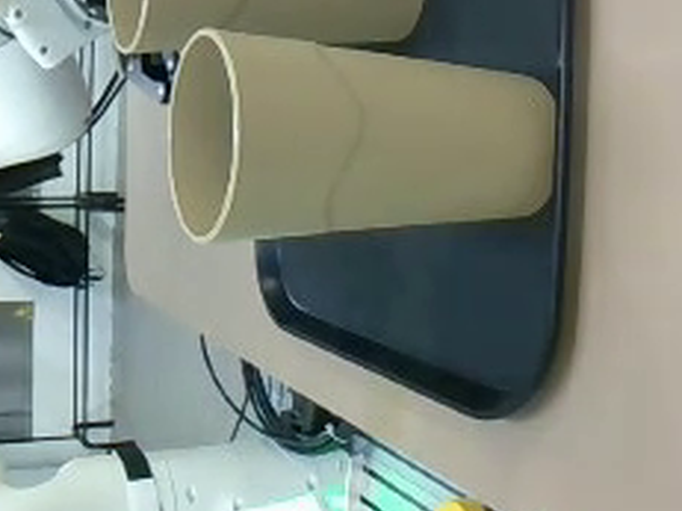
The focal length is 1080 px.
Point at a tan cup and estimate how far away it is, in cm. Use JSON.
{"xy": [299, 137], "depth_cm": 39.8}
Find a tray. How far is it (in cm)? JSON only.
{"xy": [450, 311], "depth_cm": 54.3}
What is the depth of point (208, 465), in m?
0.987
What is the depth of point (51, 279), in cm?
395.8
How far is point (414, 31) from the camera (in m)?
0.567
